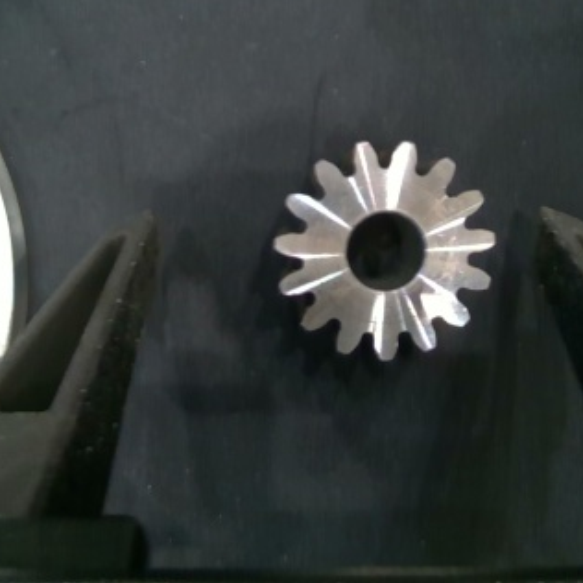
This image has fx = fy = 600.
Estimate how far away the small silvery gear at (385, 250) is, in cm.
11.5
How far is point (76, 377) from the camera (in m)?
0.082
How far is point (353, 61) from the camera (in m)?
0.133
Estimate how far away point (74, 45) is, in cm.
13.3
